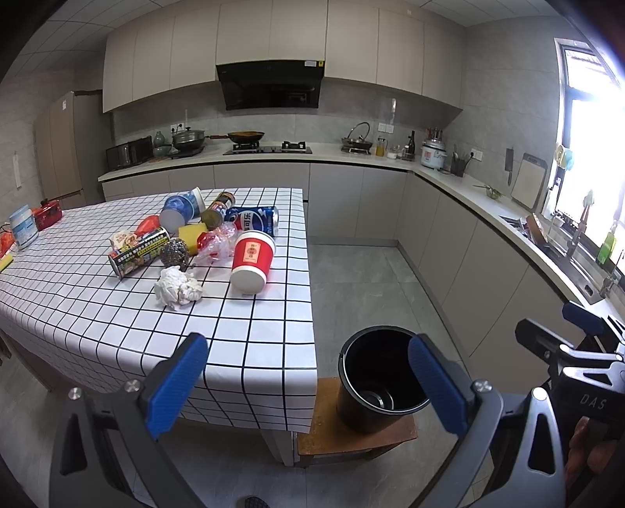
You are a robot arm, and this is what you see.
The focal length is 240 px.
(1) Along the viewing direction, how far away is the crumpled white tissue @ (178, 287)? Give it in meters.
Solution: About 0.297 m
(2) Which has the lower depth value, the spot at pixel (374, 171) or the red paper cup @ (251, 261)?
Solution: The red paper cup @ (251, 261)
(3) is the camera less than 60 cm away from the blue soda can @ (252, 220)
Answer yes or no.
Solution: Yes
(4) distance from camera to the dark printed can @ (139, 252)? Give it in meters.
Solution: About 0.357 m
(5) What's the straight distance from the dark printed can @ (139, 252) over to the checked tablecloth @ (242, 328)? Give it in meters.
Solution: About 0.255 m
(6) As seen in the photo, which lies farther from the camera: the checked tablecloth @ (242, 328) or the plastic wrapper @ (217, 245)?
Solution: The plastic wrapper
